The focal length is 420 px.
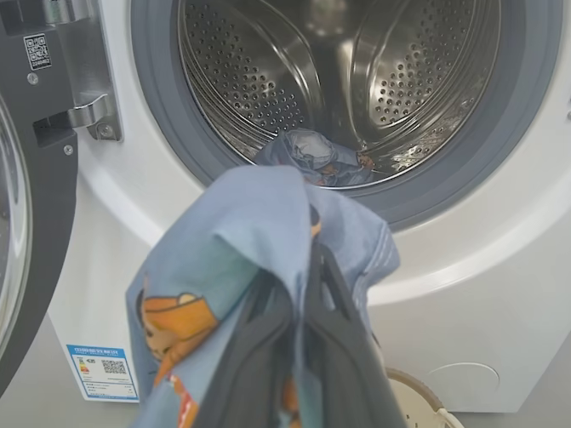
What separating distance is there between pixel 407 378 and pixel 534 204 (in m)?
0.227

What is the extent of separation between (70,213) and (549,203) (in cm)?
39.6

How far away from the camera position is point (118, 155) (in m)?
0.348

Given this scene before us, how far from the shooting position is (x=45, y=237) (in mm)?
291

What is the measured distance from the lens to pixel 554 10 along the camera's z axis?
0.269m

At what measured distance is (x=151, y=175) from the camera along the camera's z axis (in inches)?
14.18

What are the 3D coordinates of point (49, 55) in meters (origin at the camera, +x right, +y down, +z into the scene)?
(-0.147, -0.099, 0.257)

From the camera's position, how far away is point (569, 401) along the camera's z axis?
0.561 metres

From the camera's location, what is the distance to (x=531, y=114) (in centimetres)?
31.5

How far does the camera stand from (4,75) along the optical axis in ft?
0.755

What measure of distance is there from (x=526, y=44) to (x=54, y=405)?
2.163 feet

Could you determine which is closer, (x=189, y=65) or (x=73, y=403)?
(x=189, y=65)

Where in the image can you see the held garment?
[226,259]

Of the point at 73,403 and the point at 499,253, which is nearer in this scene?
the point at 499,253

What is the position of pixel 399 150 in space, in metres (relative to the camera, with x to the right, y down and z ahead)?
(0.110, -0.061, 0.389)

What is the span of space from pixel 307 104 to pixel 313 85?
0.060 feet

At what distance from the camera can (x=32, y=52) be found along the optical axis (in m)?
0.244

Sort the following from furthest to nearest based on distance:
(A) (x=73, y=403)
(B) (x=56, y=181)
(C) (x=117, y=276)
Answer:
(A) (x=73, y=403) → (C) (x=117, y=276) → (B) (x=56, y=181)
